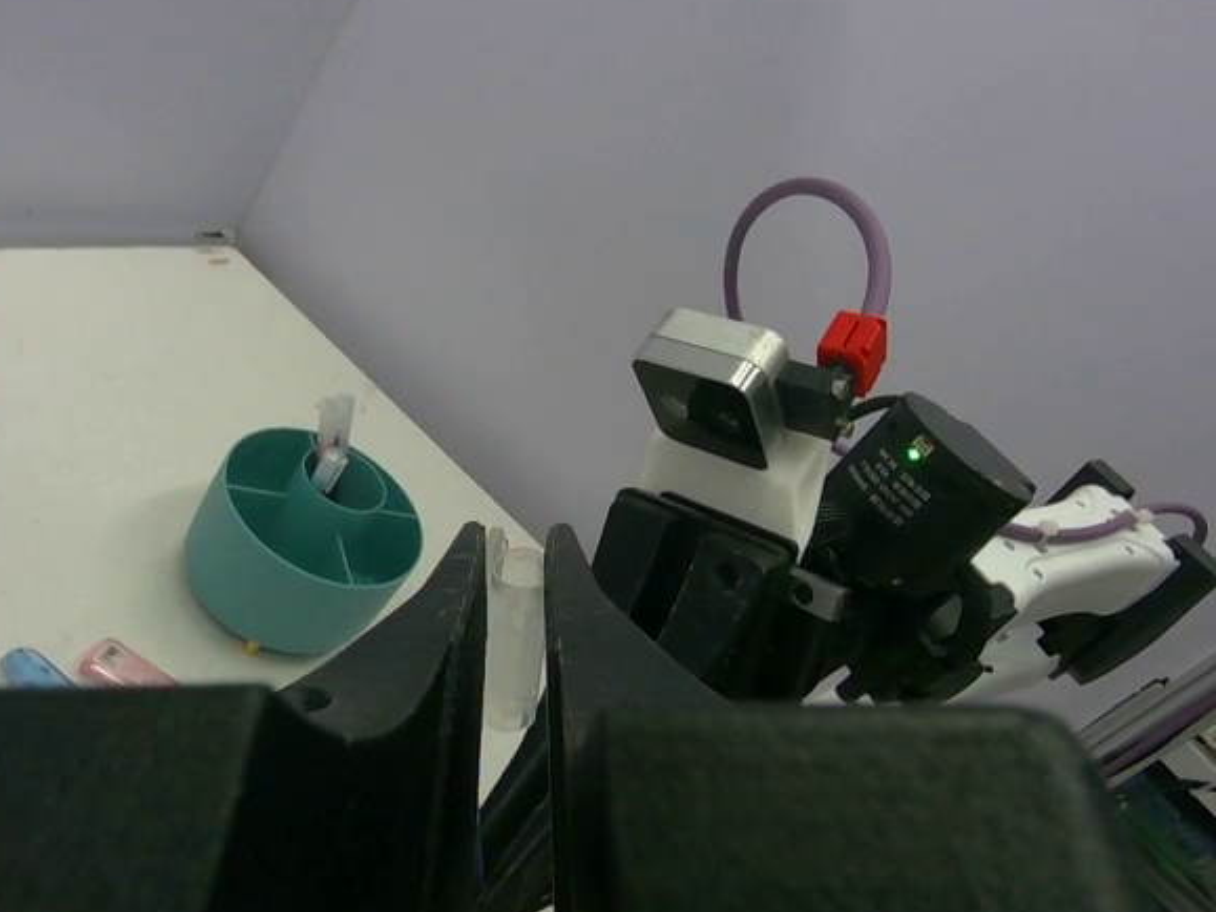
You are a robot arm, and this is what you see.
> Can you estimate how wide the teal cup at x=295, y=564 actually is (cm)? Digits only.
13.5
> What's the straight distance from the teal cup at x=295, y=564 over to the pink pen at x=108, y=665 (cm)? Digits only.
12.5
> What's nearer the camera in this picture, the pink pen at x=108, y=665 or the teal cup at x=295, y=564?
pink pen
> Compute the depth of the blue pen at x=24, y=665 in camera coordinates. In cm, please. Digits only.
44.6
